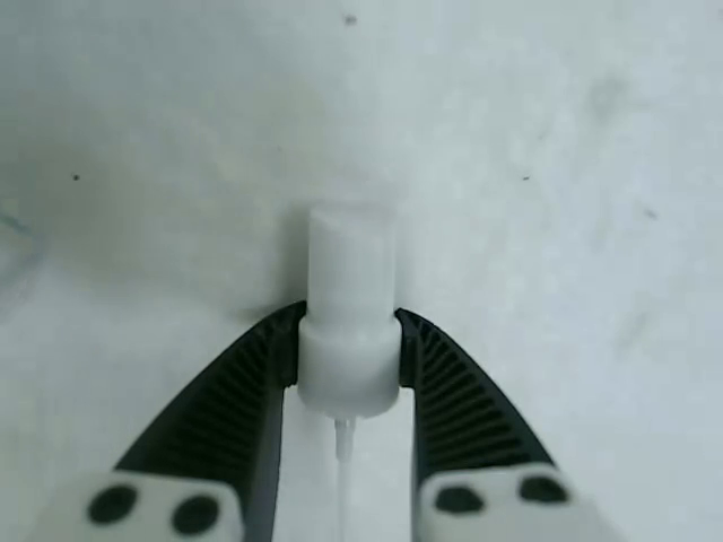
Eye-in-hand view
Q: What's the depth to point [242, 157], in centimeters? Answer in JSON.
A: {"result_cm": 11.5}
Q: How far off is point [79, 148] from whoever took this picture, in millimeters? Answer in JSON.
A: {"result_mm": 112}
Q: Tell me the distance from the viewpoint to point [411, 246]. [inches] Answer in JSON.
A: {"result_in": 4.9}
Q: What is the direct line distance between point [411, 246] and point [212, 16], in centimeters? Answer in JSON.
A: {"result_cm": 6.6}
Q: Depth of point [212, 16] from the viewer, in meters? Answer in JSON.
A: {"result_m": 0.103}
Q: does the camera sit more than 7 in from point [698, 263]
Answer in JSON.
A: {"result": false}
